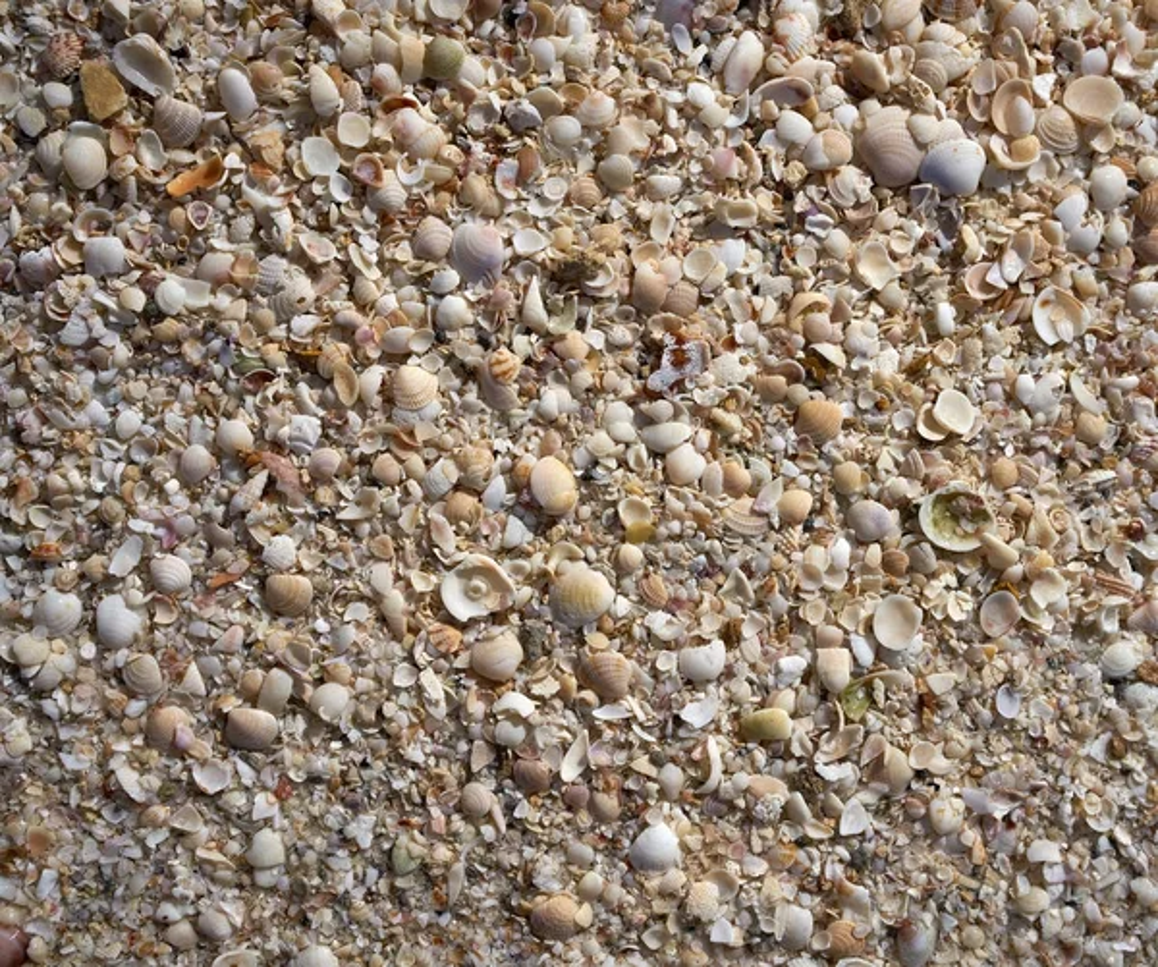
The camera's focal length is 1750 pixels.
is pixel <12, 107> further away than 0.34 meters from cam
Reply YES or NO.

YES

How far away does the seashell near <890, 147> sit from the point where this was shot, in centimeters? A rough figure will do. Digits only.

60

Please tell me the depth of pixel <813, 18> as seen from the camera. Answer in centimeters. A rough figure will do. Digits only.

61

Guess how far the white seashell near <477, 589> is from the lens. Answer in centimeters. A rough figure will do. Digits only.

57

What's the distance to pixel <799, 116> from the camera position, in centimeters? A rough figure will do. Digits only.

60

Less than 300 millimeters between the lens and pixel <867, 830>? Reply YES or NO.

NO

